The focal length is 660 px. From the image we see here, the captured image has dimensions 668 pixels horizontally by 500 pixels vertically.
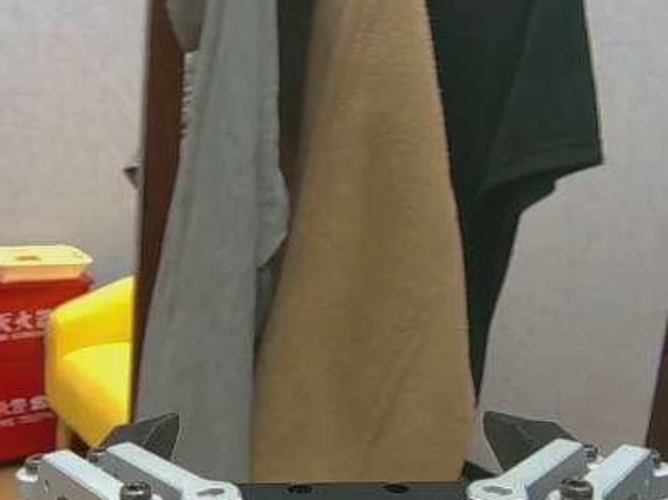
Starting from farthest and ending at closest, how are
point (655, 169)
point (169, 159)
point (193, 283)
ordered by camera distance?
point (655, 169) → point (169, 159) → point (193, 283)

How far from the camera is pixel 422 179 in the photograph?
1.660 ft

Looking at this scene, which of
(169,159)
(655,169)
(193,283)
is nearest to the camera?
(193,283)

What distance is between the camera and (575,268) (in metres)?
1.783

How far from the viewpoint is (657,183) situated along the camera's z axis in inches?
65.24

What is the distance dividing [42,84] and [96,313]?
0.731 m

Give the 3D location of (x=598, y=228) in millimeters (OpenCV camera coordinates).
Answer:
(681, -54, 1744)

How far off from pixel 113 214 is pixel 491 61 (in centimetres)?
185.8

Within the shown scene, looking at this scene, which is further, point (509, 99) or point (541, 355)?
point (541, 355)

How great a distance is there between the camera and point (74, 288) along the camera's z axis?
2037 millimetres

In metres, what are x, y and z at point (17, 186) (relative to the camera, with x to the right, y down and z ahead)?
(-0.991, -0.199, 2.027)

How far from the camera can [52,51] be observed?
2.021 meters

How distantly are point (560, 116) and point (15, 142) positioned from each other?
1874 mm

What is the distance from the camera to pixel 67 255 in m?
2.061

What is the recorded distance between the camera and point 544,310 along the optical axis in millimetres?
1834

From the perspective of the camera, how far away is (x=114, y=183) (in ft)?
7.278

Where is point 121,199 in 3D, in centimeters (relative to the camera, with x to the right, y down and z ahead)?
(-73.2, -17.2, 225.0)

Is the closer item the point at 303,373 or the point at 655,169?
the point at 303,373

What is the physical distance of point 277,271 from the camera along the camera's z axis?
0.530 metres

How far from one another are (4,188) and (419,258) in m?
1.858

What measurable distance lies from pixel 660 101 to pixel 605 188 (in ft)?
0.782

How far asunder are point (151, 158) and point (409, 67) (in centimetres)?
30.5

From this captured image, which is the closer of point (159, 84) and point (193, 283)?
point (193, 283)
